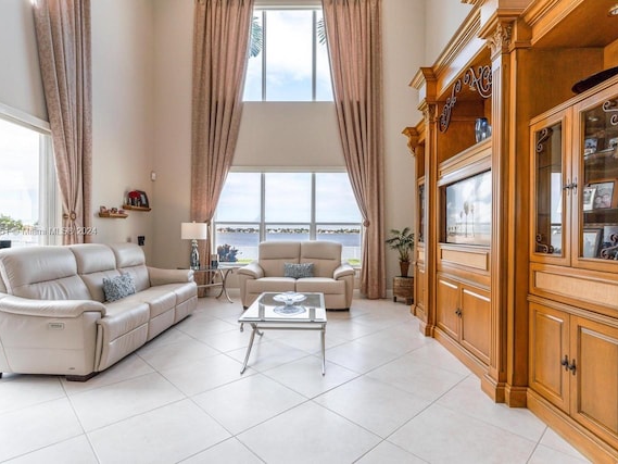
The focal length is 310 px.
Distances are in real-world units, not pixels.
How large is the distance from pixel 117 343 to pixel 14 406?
2.28 feet

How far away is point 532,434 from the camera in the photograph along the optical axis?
1.85m

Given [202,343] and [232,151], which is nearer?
[202,343]

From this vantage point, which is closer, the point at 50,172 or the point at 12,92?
the point at 12,92

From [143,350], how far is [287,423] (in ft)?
6.33

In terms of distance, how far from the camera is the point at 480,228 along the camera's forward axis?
2727 mm

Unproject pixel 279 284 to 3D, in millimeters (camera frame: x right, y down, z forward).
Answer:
(-433, 766, 4602)

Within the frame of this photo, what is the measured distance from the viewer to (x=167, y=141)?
5632 mm

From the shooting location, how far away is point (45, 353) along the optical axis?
2.45 m

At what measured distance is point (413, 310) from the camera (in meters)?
4.40

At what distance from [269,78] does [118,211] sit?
3.44 m

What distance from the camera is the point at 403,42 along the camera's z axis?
547 cm

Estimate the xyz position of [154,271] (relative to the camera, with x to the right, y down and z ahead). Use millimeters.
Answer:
(-2150, 544, 4358)

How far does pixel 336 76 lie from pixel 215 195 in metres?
2.95

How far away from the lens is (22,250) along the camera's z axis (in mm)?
2790

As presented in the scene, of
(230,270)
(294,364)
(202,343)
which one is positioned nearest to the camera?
(294,364)

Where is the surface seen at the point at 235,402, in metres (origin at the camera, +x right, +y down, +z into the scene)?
(-0.51, 1.17, 2.16)

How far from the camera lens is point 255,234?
19.1 feet

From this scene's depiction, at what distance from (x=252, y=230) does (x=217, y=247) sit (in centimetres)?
71

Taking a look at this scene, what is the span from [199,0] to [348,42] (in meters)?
2.70

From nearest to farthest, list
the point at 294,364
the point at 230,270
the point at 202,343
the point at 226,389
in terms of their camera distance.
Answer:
1. the point at 226,389
2. the point at 294,364
3. the point at 202,343
4. the point at 230,270

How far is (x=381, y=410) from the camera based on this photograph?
2.08 m

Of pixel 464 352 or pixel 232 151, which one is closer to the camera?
pixel 464 352
